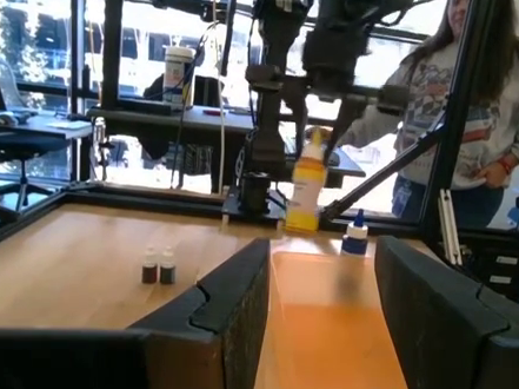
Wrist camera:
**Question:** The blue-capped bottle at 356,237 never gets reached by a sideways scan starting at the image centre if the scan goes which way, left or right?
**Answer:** left

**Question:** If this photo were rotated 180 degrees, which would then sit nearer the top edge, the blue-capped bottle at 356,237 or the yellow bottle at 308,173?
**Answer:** the blue-capped bottle

